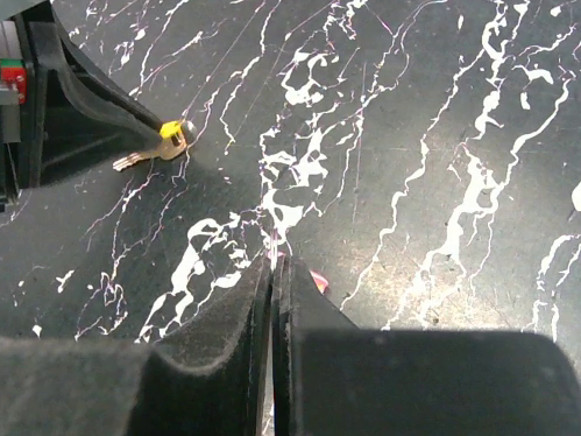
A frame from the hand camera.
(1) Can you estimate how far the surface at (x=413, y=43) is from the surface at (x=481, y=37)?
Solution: 4.3 centimetres
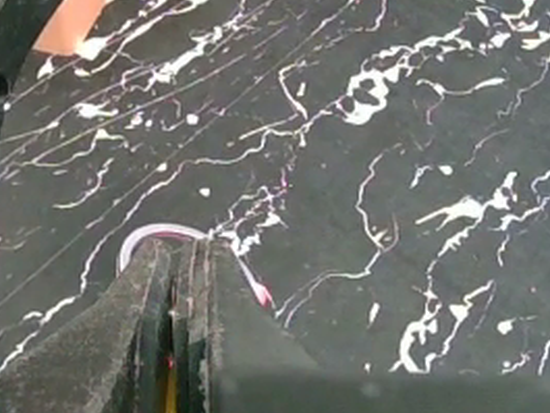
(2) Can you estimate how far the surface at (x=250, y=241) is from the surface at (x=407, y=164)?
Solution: 9.6 centimetres
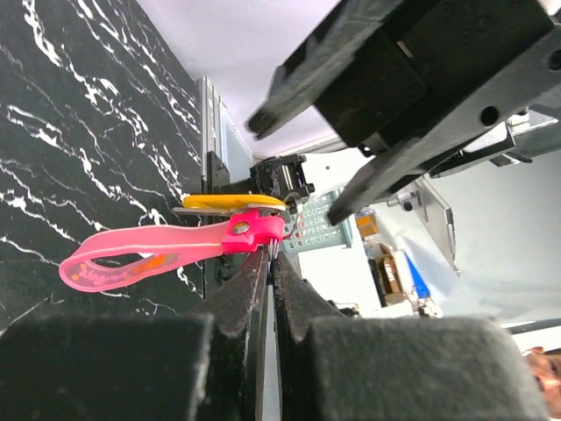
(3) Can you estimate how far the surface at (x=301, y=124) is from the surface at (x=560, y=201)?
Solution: 264.5 centimetres
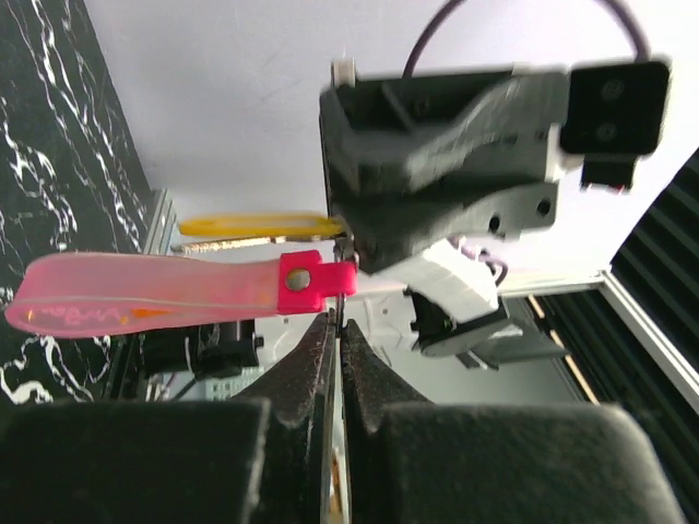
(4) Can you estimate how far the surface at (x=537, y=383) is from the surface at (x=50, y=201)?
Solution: 289.0 centimetres
